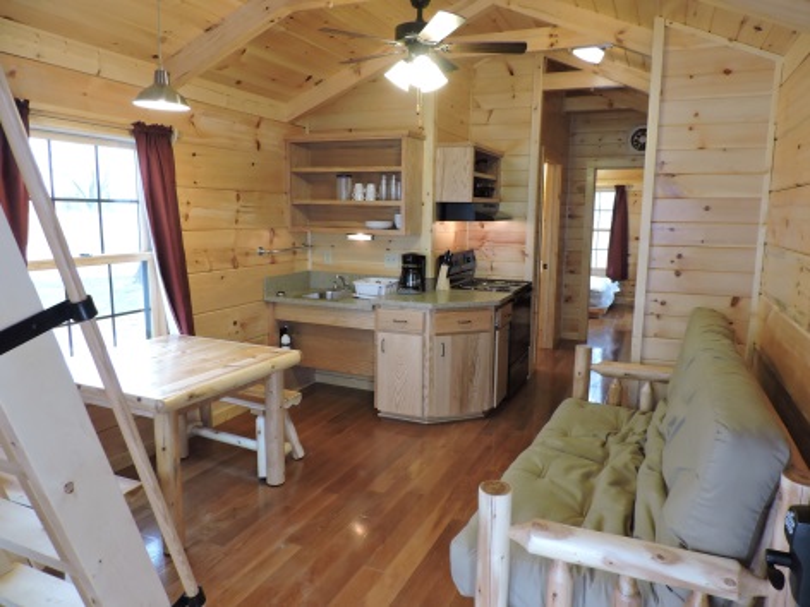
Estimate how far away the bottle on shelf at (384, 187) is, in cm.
445.9
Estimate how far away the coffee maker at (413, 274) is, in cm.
446.9
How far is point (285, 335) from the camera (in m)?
4.557
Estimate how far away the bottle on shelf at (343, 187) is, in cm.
458.6
